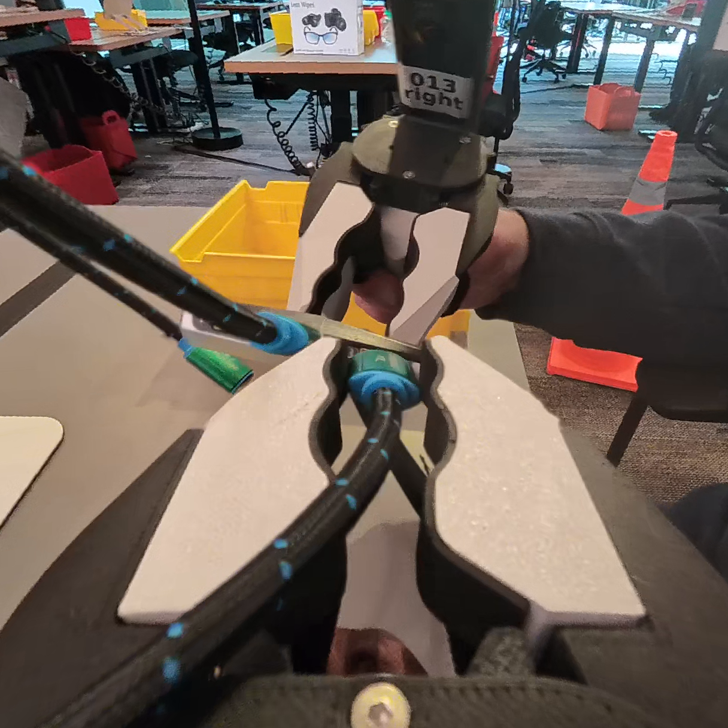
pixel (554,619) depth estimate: 59 millimeters.
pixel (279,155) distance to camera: 3579 millimeters.
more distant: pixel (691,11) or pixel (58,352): Pixel (691,11).
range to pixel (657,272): 348 millimeters.
